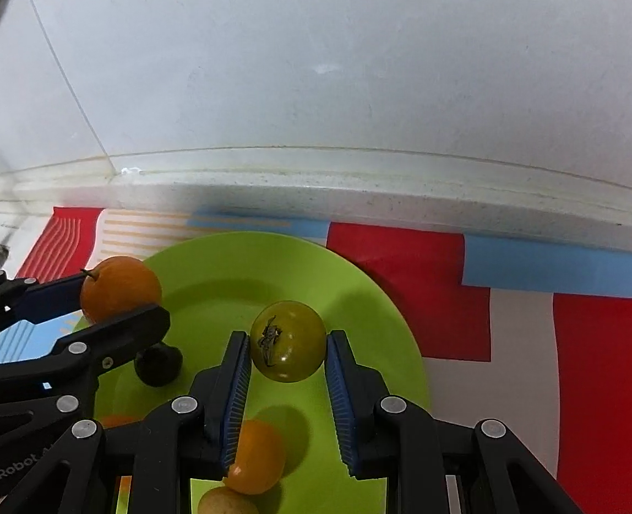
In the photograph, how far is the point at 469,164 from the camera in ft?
0.586

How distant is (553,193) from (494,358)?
0.345 ft

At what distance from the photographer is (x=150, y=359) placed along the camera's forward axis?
6.20 inches

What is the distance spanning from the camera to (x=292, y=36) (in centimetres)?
14.1

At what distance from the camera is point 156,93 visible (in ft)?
0.593

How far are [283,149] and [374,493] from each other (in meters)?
0.193

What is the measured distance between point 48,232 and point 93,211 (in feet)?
0.207

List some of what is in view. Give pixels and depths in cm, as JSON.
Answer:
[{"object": "green tomato", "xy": [288, 342], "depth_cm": 10.5}]

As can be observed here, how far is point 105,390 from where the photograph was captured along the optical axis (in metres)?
0.165

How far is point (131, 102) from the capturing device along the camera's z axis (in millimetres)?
188

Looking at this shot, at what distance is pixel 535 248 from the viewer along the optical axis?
0.606 feet

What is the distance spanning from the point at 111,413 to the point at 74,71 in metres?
0.232

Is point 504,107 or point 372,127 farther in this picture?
point 372,127

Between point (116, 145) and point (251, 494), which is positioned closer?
point (251, 494)

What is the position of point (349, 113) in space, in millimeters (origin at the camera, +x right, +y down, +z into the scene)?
(19, -78, 173)

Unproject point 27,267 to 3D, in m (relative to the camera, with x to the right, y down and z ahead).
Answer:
(-0.273, 0.012, 0.236)

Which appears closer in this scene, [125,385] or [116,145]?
[125,385]

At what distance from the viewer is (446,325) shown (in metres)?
0.179
